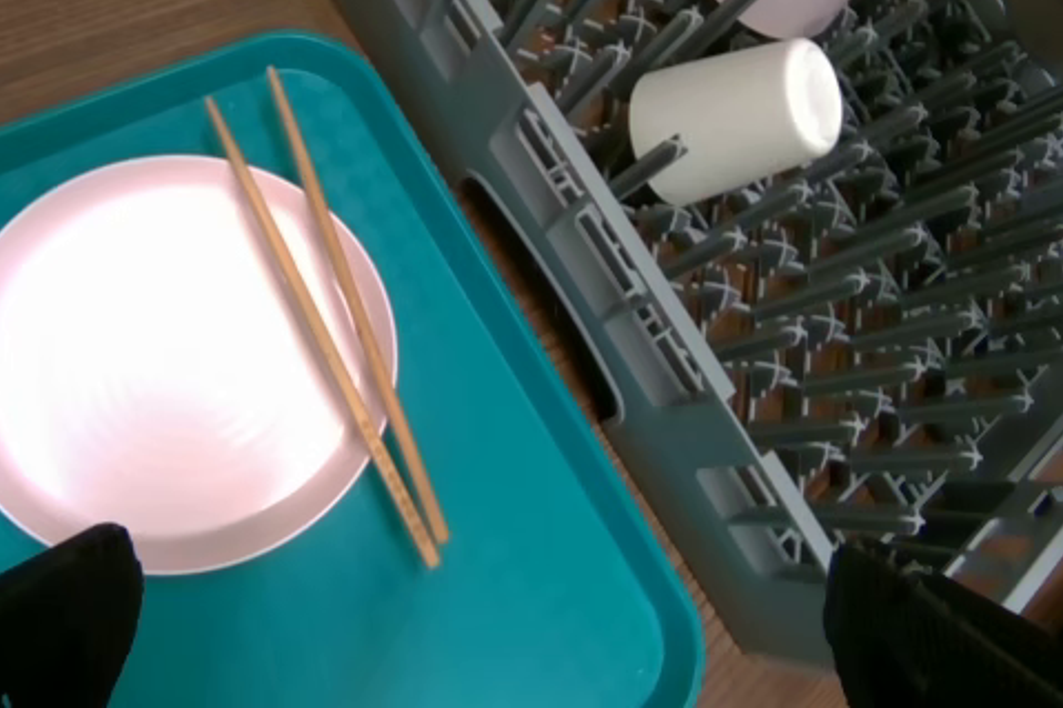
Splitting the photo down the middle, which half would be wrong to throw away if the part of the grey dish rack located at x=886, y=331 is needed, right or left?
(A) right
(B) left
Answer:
A
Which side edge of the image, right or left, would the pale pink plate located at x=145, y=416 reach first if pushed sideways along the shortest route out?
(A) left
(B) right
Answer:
A
